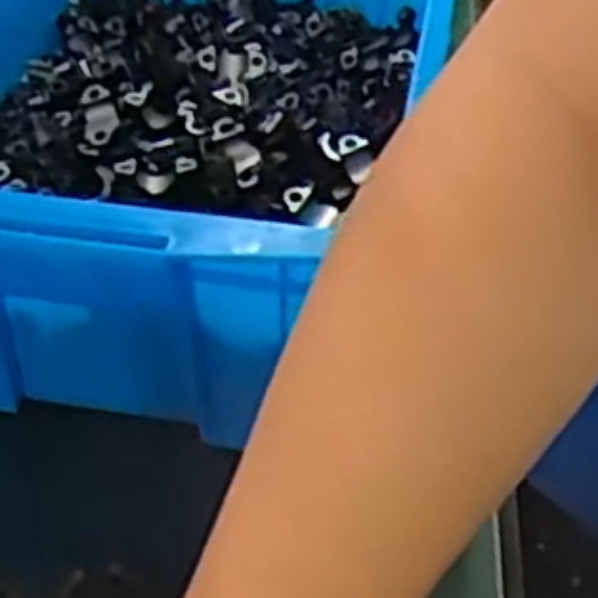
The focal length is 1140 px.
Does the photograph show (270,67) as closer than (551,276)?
No

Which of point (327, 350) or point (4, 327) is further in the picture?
point (4, 327)

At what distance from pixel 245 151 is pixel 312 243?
129 mm

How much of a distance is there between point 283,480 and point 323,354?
3.7 centimetres

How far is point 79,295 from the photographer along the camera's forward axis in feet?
1.720

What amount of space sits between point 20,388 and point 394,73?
32.5 centimetres

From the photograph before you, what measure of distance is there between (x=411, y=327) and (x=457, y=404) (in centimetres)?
2.5

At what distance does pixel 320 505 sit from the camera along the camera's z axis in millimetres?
319

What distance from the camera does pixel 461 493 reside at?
325 mm

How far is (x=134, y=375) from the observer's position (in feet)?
1.939

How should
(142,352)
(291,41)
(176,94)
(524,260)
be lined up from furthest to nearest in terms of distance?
(291,41) > (176,94) > (142,352) > (524,260)

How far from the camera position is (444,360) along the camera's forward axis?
12.44 inches

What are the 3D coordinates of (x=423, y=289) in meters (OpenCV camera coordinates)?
(0.034, -0.003, 0.311)

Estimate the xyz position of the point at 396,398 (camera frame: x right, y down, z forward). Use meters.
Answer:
(0.027, 0.027, 0.317)

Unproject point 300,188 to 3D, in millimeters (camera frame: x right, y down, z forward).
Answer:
(1, -59, 601)

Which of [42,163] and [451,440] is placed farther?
[42,163]

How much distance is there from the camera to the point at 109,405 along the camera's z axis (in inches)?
24.37

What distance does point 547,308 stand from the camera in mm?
314

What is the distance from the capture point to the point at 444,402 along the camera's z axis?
31.9 cm

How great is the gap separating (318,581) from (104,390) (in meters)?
0.311

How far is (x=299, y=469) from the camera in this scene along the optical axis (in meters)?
0.321

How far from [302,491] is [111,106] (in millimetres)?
373

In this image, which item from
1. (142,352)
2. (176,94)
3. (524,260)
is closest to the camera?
(524,260)
